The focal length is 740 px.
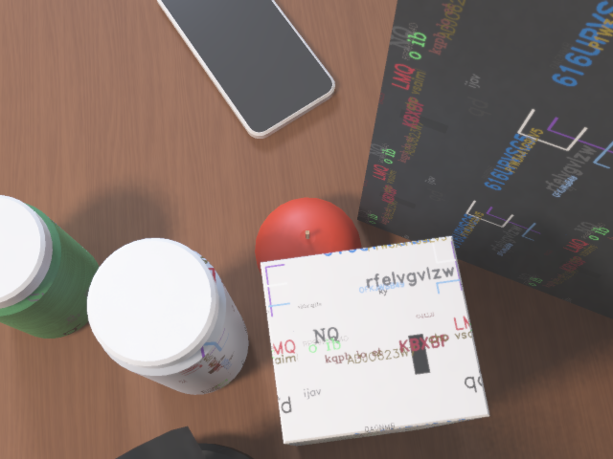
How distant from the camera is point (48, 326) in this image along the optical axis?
442mm

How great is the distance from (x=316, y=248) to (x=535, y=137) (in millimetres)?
162

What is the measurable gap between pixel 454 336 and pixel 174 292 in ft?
0.420

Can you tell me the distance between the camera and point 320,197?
0.508 meters

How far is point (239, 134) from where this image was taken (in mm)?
522

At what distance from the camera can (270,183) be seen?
51.1 cm

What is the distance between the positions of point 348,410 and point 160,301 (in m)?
0.107

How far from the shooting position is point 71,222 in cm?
50.5

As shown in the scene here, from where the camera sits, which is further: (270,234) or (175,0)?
(175,0)

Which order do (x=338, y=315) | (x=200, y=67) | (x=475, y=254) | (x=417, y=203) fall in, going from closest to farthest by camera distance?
(x=338, y=315)
(x=417, y=203)
(x=475, y=254)
(x=200, y=67)

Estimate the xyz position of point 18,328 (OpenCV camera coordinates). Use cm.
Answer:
(-17.3, 6.0, 43.7)

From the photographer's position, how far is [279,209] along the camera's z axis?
1.488 feet

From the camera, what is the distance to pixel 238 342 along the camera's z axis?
1.368 feet

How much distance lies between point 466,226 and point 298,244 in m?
0.098

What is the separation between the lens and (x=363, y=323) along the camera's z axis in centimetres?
28.4

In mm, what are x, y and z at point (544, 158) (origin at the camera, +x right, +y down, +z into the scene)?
(101, -30, 321)

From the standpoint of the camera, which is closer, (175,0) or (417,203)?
(417,203)
